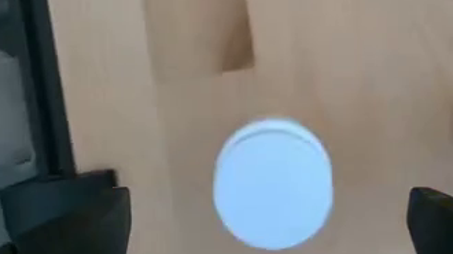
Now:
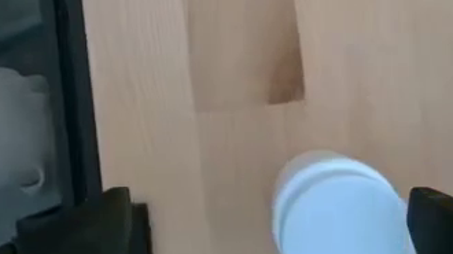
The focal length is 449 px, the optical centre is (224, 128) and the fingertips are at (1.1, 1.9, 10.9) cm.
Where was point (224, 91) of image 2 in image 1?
[180, 62]
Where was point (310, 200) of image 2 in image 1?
[239, 155]
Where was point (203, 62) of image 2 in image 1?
[160, 36]
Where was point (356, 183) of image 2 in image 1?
[282, 140]
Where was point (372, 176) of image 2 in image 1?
[300, 134]
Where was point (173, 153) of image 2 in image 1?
[137, 121]
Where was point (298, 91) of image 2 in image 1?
[248, 59]
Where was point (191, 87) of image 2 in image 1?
[150, 60]
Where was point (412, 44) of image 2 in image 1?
[353, 11]
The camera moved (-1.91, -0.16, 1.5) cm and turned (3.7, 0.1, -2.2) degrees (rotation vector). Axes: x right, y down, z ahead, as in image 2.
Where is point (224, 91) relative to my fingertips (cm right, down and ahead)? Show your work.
Same point in image 1: (180, 62)
Lens distortion: small
With the camera's turn undone = (180, 62) rotated by (-3.7, -0.1, 2.2) degrees = (182, 90)
Disparity in x = 182 - 224 = -42 px
Pixels from centre = 182 - 224 = -42 px
Depth = (focal length × move right - pixels from centre × move ahead) / disparity = (449 × (-1.91) - (-42) × 1.5) / (-42) = (-857.59 - (-63)) / (-42) = -794.59 / (-42) = 18.9 cm
Right of the camera = (x - centre x) × depth / focal length = (224 - 224) × 18.9 / 449 = 0.0 cm
Down from the camera = (y - centre y) × depth / focal length = (91 - 128) × 18.9 / 449 = -1.6 cm
From the fingertips = (right, down, depth) - fingertips = (0.0, -1.6, 18.9) - (1.1, 1.9, 10.9) = (-1.1, -3.5, 8.0) cm
Between the fingers? no
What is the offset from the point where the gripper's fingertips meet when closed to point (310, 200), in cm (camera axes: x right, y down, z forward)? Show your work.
Same point in image 1: (239, 155)
Lens distortion: small
With the camera's turn undone = (239, 155) rotated by (-3.7, -0.1, 2.2) degrees = (237, 185)
Disparity in x = 237 - 310 = -73 px
Pixels from centre = 237 - 224 = 13 px
Depth = (focal length × move right - pixels from centre × move ahead) / disparity = (449 × (-1.91) - 13 × 1.5) / (-73) = (-857.59 - 19.5) / (-73) = -877.09 / (-73) = 12.0 cm
Right of the camera = (x - centre x) × depth / focal length = (310 - 224) × 12.0 / 449 = 2.3 cm
Down from the camera = (y - centre y) × depth / focal length = (200 - 128) × 12.0 / 449 = 1.9 cm
From the fingertips = (right, down, depth) - fingertips = (2.3, 1.9, 12.0) - (1.1, 1.9, 10.9) = (1.2, 0.0, 1.1) cm
Between the fingers? maybe
